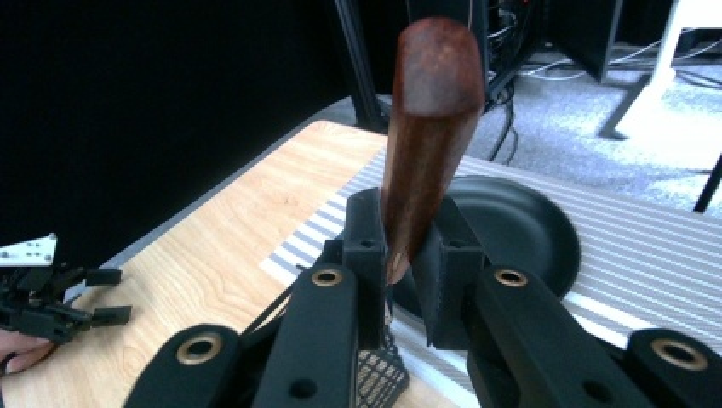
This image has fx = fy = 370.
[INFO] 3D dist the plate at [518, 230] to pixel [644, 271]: 4.6 inches.
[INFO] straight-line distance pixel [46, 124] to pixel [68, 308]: 31.6 inches.
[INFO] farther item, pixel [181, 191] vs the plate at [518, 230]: Pixel [181, 191].
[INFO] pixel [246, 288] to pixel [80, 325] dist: 7.3 inches.
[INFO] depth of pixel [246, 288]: 18.2 inches.
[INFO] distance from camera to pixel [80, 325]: 16.6 inches.
